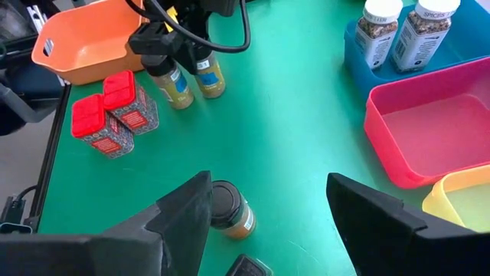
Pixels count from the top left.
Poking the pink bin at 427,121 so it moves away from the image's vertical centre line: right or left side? left
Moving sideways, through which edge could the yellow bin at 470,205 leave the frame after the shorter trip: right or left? right
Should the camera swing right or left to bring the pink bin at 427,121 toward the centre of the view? right
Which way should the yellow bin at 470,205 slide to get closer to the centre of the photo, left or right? left
